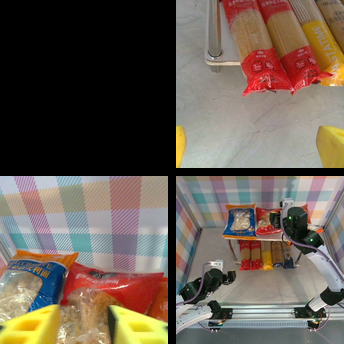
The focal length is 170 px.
jaws-to-chrome shelf leg at pixel (215, 15) translation:
0.049 m to the left, 0.040 m up and 0.175 m forward.
